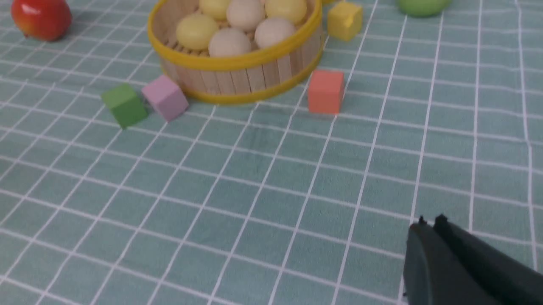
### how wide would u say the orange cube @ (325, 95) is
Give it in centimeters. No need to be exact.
4

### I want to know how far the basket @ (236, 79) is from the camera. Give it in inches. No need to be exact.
18

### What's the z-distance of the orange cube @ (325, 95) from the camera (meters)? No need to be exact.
0.43

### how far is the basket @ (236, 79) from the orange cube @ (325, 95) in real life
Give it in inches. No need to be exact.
4

